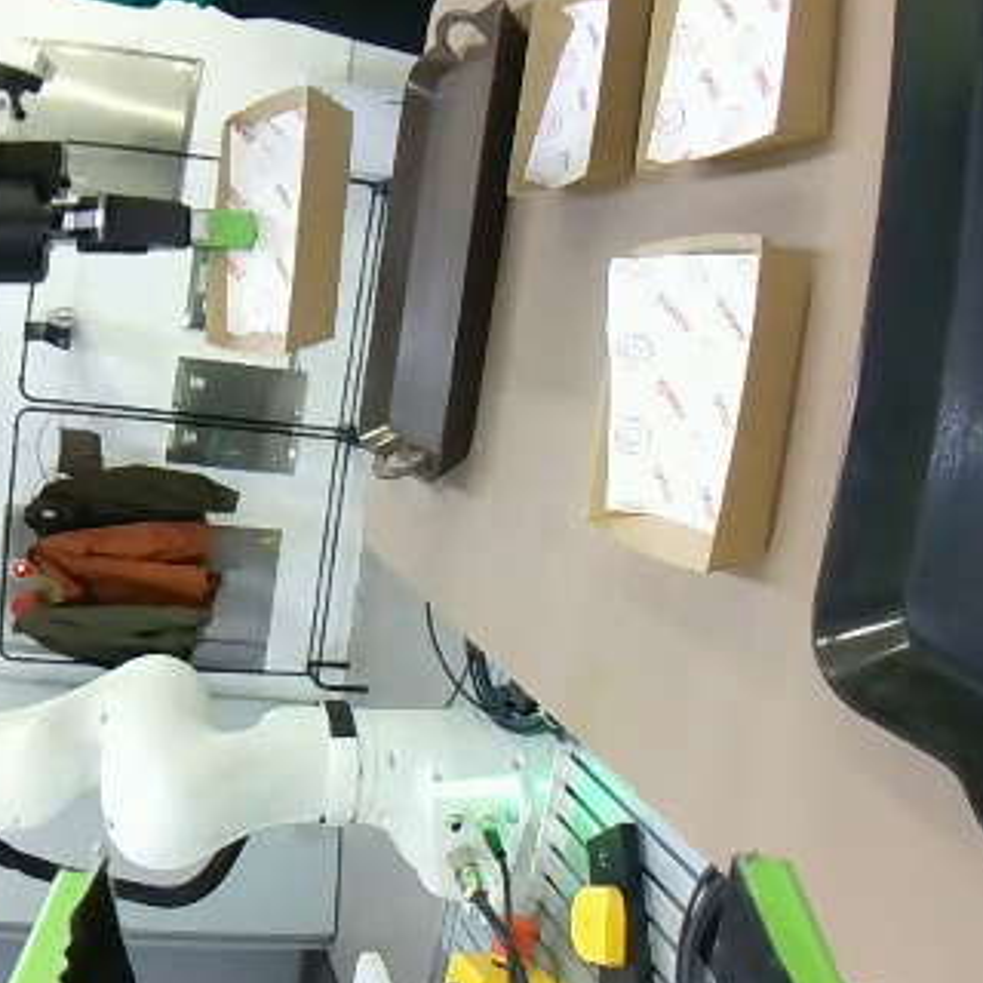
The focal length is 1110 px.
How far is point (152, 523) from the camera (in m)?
4.328
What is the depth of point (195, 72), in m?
4.106
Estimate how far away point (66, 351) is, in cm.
425.9
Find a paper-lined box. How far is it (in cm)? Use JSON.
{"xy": [704, 308], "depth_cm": 48.7}
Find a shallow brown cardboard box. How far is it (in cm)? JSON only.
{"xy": [327, 124], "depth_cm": 56.8}
